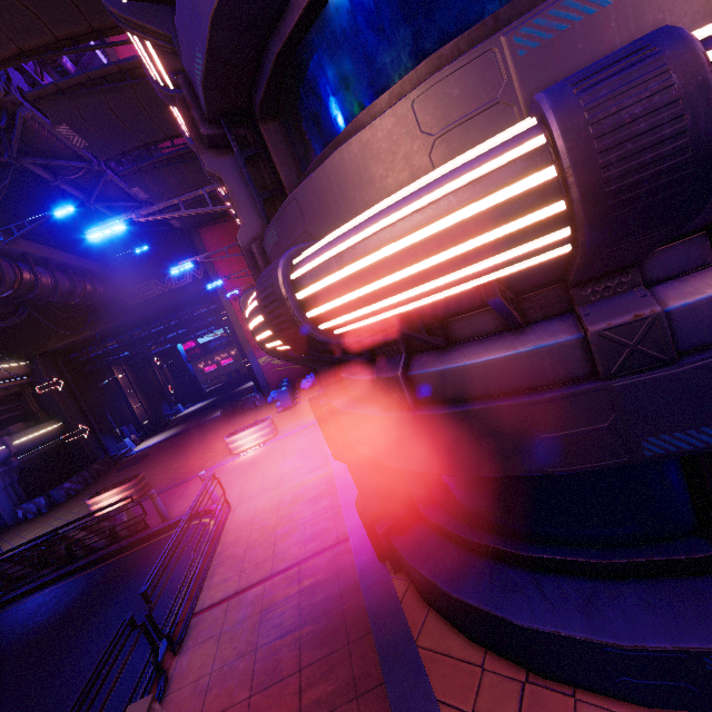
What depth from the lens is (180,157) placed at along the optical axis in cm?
1520

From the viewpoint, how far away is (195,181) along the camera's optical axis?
696 inches

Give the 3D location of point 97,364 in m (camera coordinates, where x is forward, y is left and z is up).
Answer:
(28.98, 21.06, -0.68)

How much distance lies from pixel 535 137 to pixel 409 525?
5.14 m

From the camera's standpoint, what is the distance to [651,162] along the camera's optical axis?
152 cm

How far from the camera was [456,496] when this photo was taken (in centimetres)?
457

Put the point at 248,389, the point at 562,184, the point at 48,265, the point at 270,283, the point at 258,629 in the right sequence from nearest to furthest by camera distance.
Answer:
1. the point at 562,184
2. the point at 270,283
3. the point at 258,629
4. the point at 48,265
5. the point at 248,389

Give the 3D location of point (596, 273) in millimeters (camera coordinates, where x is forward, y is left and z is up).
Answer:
(2354, -1592, 548)

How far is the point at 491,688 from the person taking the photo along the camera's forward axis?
368 cm

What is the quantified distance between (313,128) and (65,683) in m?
10.1

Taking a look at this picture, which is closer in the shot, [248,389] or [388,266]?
[388,266]

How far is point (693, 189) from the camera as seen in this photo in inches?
61.5

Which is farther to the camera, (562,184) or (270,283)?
(270,283)

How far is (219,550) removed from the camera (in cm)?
850

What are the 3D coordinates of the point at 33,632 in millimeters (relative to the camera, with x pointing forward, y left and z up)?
(8664, 7838, -6728)

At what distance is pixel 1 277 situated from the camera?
1529cm

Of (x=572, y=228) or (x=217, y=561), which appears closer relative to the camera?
(x=572, y=228)

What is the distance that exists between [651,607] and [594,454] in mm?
1756

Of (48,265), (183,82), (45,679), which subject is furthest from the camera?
(48,265)

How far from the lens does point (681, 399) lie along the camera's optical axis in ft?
7.82

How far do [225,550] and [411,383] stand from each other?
24.4 feet

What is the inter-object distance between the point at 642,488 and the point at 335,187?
3.89 meters

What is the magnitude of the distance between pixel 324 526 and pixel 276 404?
14.6 m
